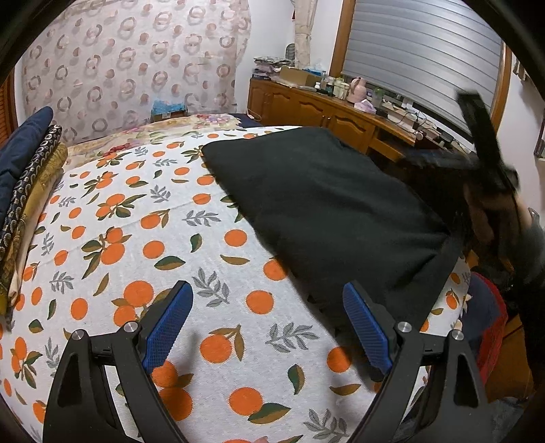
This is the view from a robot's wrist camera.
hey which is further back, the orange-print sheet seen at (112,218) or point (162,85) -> My answer is point (162,85).
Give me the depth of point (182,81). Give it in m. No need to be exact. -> Close to 1.47 m.
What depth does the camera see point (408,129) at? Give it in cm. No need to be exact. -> 108 cm.
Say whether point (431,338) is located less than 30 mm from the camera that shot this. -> no
